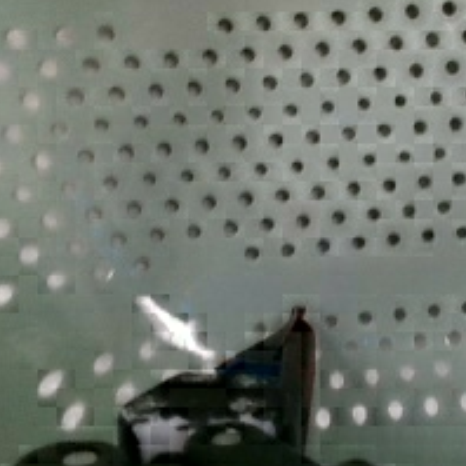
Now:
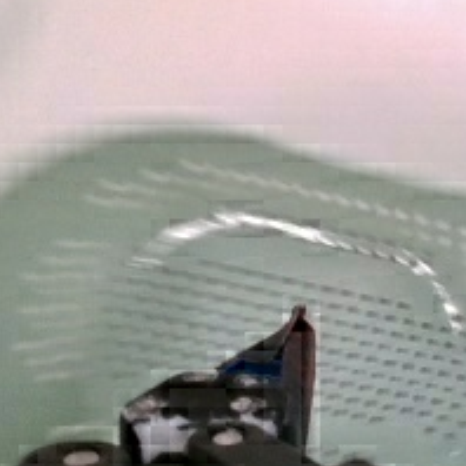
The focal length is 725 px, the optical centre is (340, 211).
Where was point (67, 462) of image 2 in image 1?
on the gripper
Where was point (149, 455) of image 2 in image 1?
on the gripper
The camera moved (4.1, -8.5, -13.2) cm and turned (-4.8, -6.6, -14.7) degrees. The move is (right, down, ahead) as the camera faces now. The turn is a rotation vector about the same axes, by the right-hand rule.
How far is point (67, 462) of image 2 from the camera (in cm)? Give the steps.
In image 1: it moves with the camera, so can't triangulate
Depth ≈ 9.6 cm
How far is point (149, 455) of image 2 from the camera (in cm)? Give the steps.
In image 1: it moves with the camera, so can't triangulate
Depth ≈ 10.4 cm
